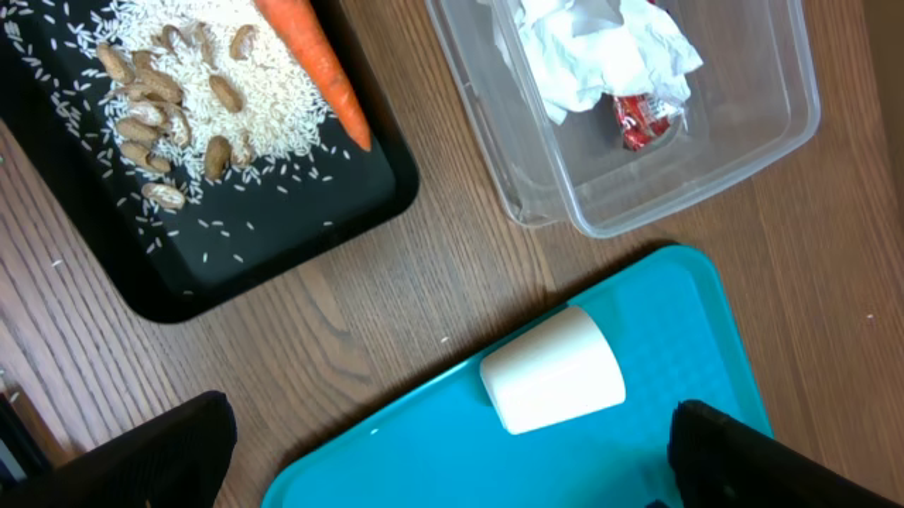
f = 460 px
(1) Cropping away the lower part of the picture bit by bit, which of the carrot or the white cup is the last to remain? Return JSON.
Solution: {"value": "the carrot"}
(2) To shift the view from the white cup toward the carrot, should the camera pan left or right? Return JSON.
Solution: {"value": "left"}
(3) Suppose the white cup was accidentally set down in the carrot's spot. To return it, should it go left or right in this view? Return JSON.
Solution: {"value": "right"}
